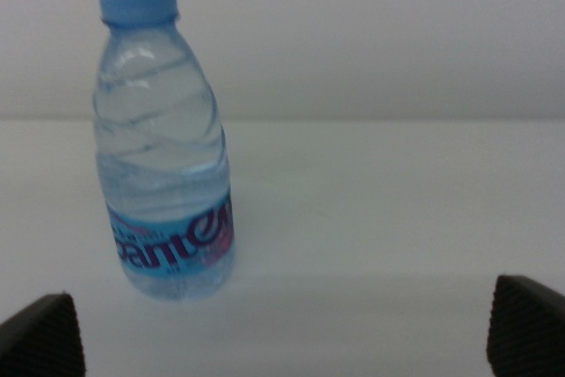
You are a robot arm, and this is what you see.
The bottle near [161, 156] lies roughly 0.136 meters from the fingertips.
